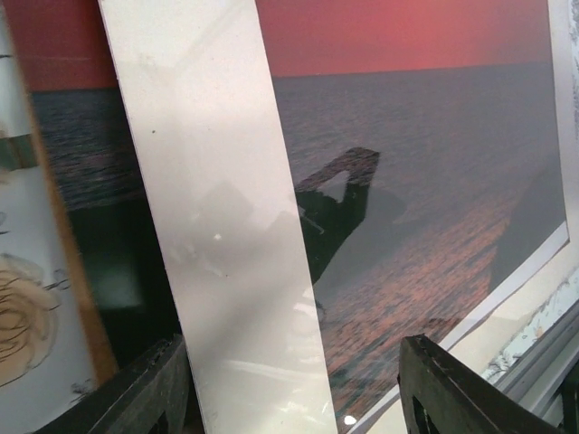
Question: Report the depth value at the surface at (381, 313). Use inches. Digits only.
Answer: 6.7

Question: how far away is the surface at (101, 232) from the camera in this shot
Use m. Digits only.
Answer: 0.097

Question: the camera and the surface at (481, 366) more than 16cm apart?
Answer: yes

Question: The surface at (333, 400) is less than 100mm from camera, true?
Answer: no

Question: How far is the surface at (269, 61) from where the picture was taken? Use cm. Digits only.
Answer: 13.2

